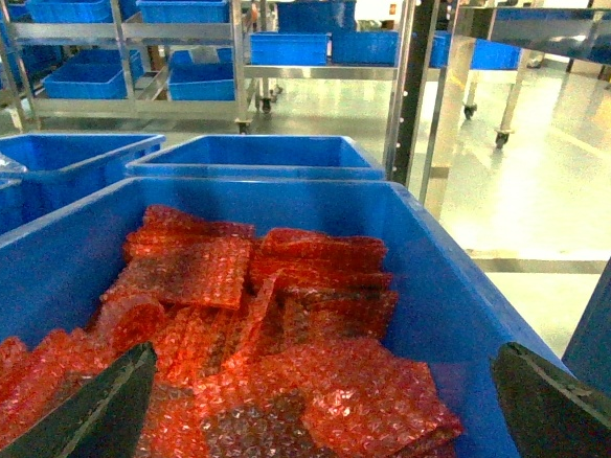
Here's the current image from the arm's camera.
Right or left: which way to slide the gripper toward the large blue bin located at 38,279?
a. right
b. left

b

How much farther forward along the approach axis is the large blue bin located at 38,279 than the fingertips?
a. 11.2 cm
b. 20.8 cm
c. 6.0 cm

b

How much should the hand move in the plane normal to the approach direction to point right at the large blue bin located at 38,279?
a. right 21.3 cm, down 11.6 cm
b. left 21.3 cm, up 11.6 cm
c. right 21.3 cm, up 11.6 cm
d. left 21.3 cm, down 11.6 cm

d

